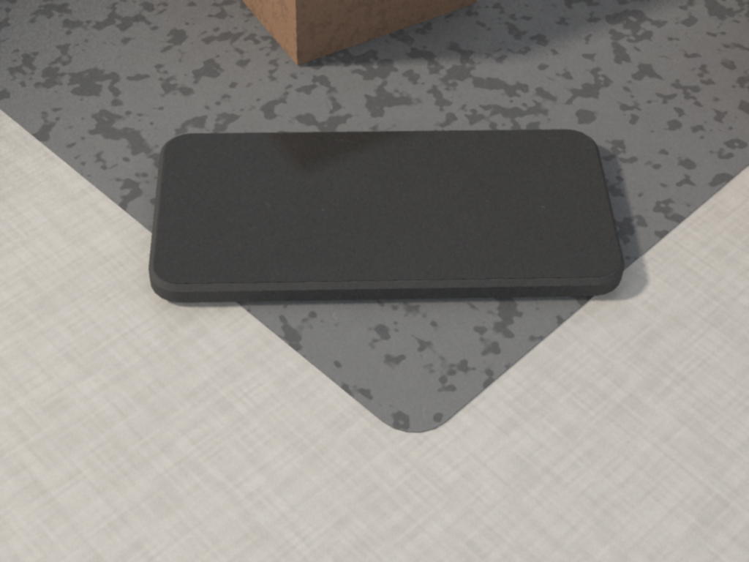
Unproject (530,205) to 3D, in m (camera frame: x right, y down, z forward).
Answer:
(0.051, -0.025, 0.425)

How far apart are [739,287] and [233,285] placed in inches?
6.30

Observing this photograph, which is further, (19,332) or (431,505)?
(19,332)

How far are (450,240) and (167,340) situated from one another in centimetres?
9.4

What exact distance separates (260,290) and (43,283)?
6.9 cm

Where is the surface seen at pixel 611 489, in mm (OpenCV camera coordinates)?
(66, 58, 364)

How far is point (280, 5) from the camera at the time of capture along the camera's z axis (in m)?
0.474

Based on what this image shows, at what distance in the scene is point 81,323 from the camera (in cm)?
39.9

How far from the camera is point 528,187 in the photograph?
430mm

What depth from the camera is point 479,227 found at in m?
0.418

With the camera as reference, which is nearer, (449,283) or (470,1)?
(449,283)

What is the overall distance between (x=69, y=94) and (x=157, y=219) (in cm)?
8.1

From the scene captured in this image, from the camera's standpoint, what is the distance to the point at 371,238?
0.413 metres

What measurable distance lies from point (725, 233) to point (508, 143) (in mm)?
78

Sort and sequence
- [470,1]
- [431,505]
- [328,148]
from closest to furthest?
[431,505] → [328,148] → [470,1]

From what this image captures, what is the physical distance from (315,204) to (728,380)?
14.0 cm

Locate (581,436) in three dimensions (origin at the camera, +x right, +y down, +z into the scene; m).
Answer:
(0.059, 0.045, 0.375)

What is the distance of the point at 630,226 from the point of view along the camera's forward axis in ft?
1.415

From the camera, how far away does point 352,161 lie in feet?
1.434

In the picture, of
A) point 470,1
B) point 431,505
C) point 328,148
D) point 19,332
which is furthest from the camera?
point 470,1

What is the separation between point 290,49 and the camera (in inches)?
18.94

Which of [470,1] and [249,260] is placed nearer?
[249,260]

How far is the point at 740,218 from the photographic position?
435 millimetres
